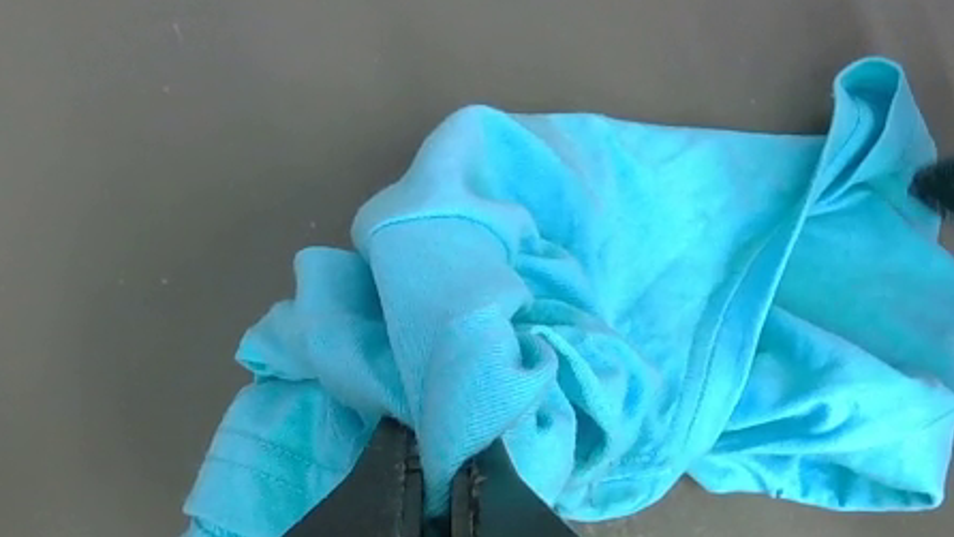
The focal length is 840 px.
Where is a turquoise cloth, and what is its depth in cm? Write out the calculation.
Position in the image: (634, 302)
Edge pixels: (545, 116), (578, 519)
Size in the image = sqrt((578 - 545)^2 + (519 - 116)^2) = 404 px
True size ≈ 14.4 cm
Depth = focal length * true size / size in the image = 840 * 14.4 / 404 = 29.9 cm
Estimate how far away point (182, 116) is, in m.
0.306
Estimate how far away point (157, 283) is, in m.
0.298
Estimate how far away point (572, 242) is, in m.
0.285
